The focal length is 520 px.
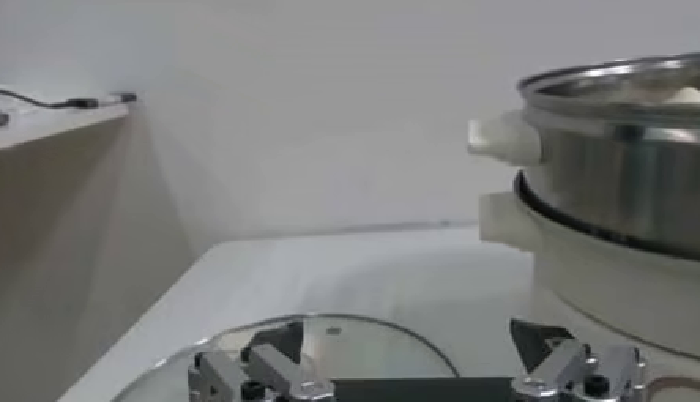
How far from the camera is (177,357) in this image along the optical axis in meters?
0.48

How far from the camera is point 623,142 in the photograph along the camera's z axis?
24.5 cm

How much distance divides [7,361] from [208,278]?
0.51 m

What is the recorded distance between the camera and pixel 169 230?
2.556 feet

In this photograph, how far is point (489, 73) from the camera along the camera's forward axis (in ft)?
2.13

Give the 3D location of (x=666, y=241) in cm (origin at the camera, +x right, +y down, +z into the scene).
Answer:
(15.3, 2.0, 24.0)

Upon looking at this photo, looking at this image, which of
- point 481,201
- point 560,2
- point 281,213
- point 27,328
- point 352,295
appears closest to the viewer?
point 481,201

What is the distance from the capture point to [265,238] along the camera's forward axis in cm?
75.8

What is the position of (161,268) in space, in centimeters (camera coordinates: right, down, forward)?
(-28.4, 10.3, 80.0)

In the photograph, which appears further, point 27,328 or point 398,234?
point 27,328

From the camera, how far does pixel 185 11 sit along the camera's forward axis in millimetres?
682

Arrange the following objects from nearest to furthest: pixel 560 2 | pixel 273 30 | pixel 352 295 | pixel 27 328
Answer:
1. pixel 352 295
2. pixel 560 2
3. pixel 273 30
4. pixel 27 328

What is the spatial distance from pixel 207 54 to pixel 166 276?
338 millimetres

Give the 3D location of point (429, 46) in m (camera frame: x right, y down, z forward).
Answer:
(0.101, -0.194, 0.650)

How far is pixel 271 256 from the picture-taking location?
683 millimetres

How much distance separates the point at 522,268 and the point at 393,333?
18.9 centimetres

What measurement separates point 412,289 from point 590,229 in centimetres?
29.6

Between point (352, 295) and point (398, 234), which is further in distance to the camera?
point (398, 234)

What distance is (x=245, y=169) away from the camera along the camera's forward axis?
2.411 feet

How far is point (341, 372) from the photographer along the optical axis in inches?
16.79

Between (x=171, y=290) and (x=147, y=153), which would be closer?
(x=171, y=290)

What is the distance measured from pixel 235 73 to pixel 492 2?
0.34 meters
